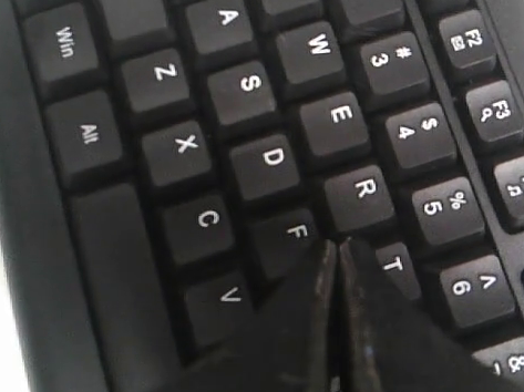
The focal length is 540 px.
### State the distance between the gripper fingertips and the keyboard at pixel (218, 91). Answer in millimetres. Roughly is fine. Leave out the unit.
58

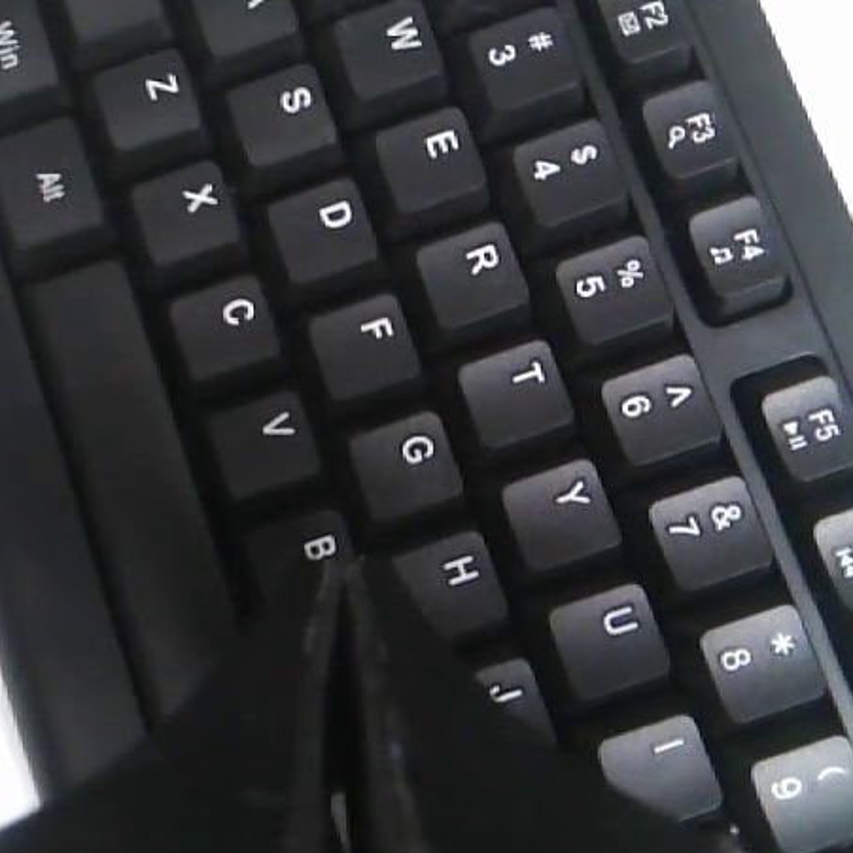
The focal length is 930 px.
### State the distance between the gripper fingertips and the keyboard at pixel (488, 297). Answer in millimetres. Roughly is fine. Leave out the unit.
59

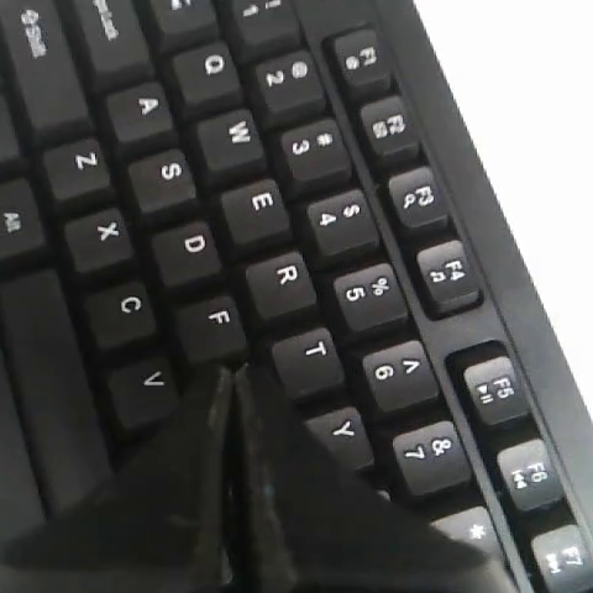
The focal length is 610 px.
### State the distance between the gripper fingertips and the keyboard at pixel (153, 190). Answer in millimetres. Roughly is fine. Leave out the unit.
62

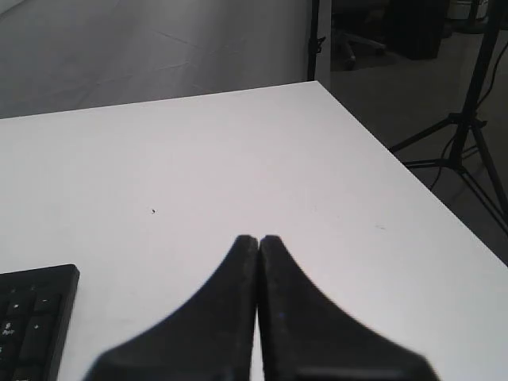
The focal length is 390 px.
### State the distance between the gripper fingertips and the keyboard at pixel (36, 297). Answer in millimetres. Roughly is fine. Leave out the unit.
260

